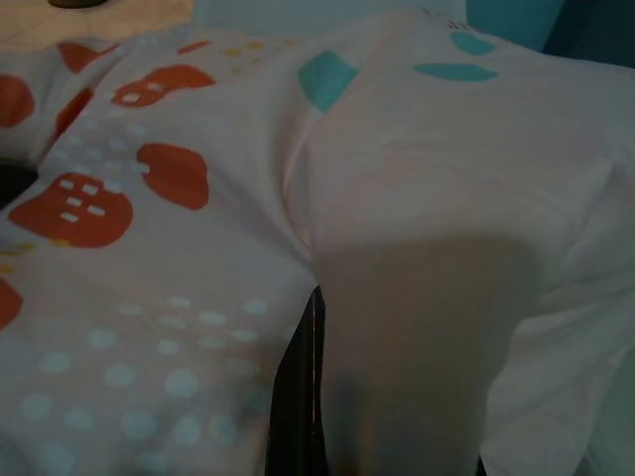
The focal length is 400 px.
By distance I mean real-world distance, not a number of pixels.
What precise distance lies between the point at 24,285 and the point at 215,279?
4.8 centimetres

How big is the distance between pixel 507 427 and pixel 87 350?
11.2 centimetres

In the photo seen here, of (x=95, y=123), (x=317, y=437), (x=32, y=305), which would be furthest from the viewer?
(x=95, y=123)

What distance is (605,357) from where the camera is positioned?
11.6 centimetres

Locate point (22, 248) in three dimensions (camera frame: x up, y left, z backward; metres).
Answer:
(-0.004, 0.081, -0.113)

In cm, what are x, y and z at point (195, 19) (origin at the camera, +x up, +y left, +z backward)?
(27.0, 14.9, -50.9)

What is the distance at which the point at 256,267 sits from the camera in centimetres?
10.8

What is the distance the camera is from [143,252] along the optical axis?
11.2 cm

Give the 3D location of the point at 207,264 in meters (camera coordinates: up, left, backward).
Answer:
(-0.008, 0.029, -0.110)

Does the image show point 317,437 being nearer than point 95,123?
Yes

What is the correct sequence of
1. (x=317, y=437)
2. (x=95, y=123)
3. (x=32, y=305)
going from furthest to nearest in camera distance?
(x=95, y=123) → (x=32, y=305) → (x=317, y=437)

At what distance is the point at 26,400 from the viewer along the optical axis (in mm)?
84

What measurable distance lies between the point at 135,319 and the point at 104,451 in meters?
0.030

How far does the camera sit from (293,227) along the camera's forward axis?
4.23 inches

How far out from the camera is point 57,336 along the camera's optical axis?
0.093 meters

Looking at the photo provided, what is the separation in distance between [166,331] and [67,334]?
22 millimetres

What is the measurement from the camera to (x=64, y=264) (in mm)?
110

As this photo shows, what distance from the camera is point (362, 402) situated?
0.073m

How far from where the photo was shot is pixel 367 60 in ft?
0.389

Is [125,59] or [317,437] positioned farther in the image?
[125,59]

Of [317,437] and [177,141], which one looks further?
[177,141]

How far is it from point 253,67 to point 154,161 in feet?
0.135
